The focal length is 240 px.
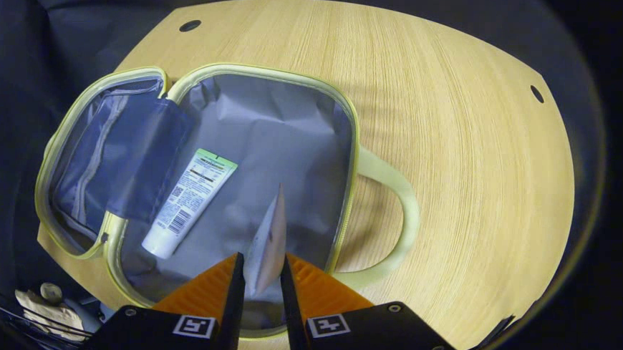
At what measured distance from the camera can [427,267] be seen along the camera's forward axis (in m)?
0.244

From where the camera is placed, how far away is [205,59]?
34.3 cm

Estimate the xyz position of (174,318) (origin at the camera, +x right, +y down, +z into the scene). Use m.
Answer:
(-0.046, 0.064, 0.060)

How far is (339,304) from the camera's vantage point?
9.1 cm

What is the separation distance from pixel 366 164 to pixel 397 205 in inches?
3.22

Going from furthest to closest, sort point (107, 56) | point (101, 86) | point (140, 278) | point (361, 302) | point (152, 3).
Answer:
point (107, 56) > point (152, 3) > point (101, 86) > point (140, 278) > point (361, 302)

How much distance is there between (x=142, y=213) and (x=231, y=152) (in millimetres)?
136

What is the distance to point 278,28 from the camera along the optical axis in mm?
364

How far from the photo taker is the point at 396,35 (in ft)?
1.192

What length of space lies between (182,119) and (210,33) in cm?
29.2

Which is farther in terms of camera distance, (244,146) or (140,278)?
(244,146)

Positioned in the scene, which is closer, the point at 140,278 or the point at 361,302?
the point at 361,302

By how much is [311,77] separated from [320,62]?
0.143 meters

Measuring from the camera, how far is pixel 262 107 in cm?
27.6

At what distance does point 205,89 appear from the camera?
0.254 metres

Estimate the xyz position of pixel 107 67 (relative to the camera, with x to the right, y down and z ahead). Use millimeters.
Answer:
(-662, -414, 464)

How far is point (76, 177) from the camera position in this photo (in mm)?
210

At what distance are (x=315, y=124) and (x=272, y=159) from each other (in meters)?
0.070

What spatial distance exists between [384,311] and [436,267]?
0.225m

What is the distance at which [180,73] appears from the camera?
338mm

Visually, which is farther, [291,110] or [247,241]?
[291,110]

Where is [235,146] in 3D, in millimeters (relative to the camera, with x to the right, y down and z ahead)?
(-92, -40, 272)

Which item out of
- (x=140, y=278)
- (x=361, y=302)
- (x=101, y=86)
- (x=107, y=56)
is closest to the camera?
(x=361, y=302)
